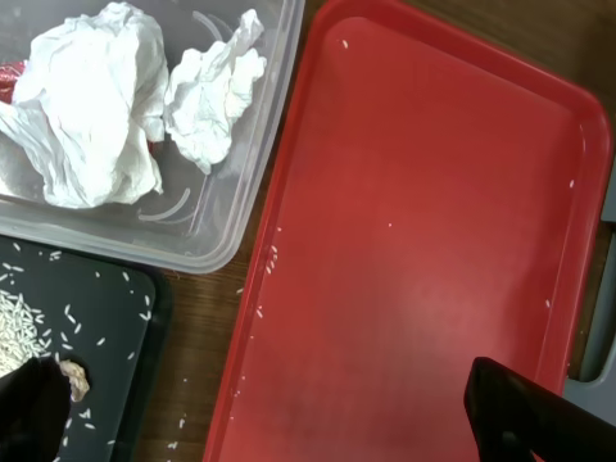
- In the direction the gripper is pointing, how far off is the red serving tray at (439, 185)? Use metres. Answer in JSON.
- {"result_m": 0.251}
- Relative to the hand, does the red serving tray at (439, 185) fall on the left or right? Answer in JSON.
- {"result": "right"}
